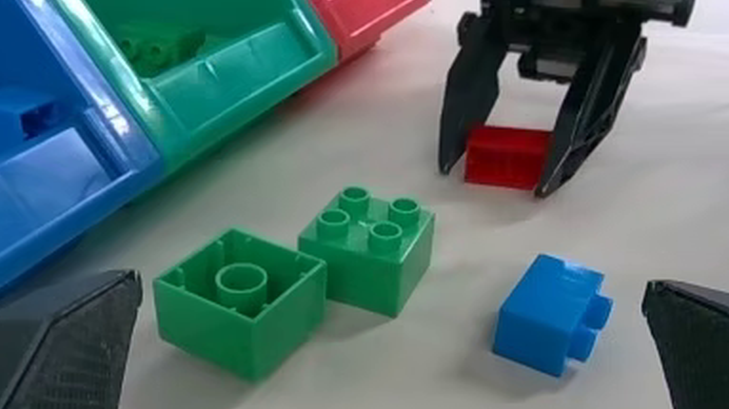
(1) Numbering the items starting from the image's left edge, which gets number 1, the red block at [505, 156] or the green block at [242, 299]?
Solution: The green block
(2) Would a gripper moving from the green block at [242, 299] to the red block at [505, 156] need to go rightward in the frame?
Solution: Yes
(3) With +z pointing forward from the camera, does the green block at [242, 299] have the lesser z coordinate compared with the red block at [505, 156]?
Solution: Yes
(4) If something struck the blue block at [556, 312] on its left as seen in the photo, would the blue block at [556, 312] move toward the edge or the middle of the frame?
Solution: The edge
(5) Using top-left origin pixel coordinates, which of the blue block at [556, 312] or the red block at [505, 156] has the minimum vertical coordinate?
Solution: The red block
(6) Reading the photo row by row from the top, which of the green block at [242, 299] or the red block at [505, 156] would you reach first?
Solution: The red block
